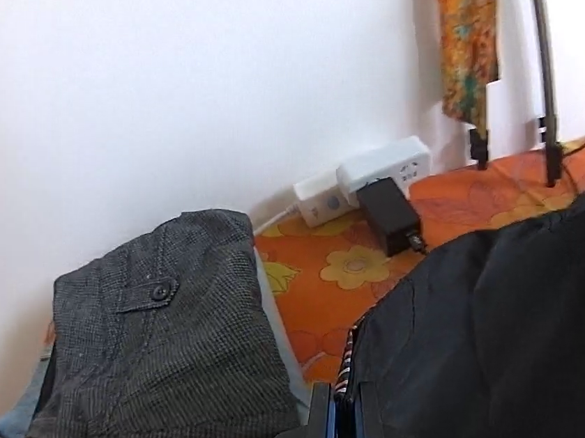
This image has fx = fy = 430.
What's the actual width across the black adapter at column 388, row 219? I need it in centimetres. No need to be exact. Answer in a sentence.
A gripper closing on the black adapter at column 388, row 219 needs an opening of about 4 cm.

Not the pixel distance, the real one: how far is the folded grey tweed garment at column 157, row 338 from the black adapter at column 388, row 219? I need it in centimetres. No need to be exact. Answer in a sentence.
Measured in 3D, the distance from the folded grey tweed garment at column 157, row 338 to the black adapter at column 388, row 219 is 21 cm.

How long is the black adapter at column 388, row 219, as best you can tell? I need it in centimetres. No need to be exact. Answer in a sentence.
Measured along its longest side, the black adapter at column 388, row 219 is about 7 cm.

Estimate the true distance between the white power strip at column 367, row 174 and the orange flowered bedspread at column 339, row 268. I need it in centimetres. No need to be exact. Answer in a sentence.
The segment joining the white power strip at column 367, row 174 and the orange flowered bedspread at column 339, row 268 has a length of 9 cm.

